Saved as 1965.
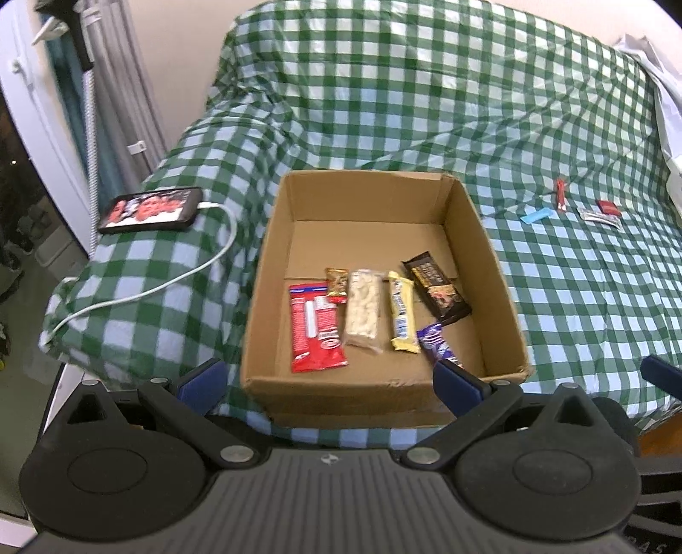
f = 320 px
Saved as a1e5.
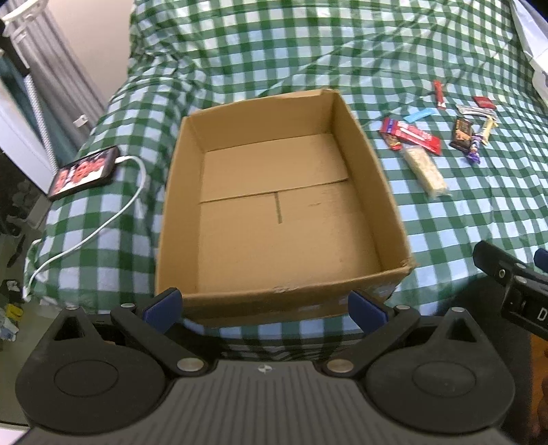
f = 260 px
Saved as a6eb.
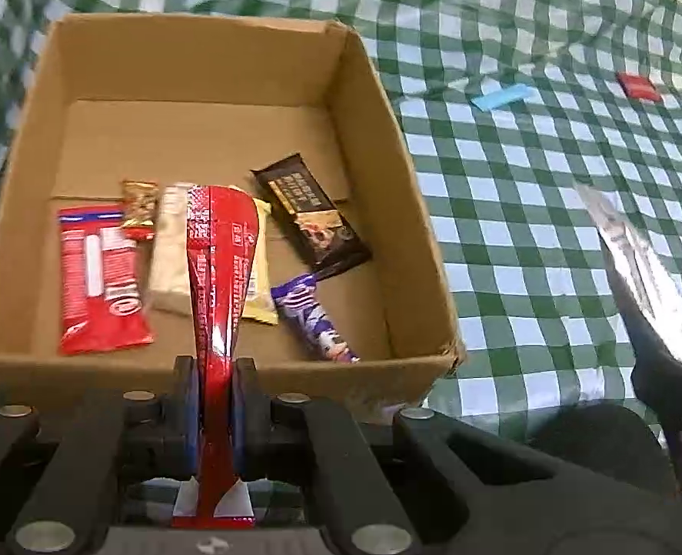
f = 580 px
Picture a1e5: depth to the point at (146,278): 34.4 centimetres
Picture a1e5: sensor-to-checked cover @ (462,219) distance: 34.4 centimetres
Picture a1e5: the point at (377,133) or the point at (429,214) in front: the point at (429,214)
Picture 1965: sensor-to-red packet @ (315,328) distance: 38.9 centimetres
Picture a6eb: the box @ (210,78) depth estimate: 50.5 centimetres
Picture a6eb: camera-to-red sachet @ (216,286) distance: 14.1 centimetres
